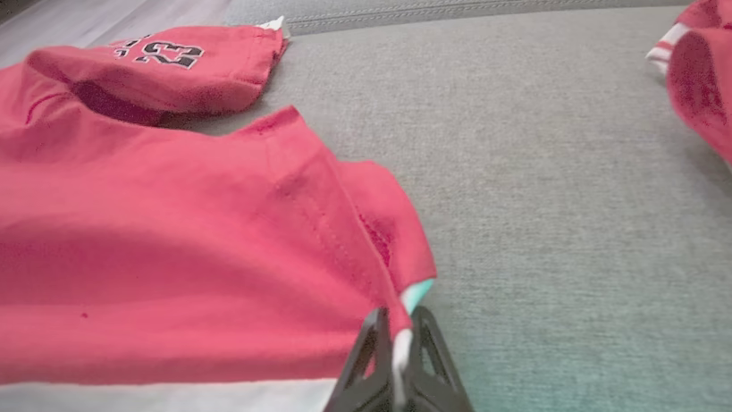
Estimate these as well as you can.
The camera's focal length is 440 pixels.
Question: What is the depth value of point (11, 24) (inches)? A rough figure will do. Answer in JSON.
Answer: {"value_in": 85}

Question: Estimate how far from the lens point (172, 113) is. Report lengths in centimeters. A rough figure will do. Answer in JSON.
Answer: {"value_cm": 24}

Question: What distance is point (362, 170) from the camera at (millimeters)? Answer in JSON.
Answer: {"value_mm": 134}

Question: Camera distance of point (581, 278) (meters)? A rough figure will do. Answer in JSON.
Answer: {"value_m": 0.13}

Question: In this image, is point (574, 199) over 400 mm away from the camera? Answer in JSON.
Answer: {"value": false}

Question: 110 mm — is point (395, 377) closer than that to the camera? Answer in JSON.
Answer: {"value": true}

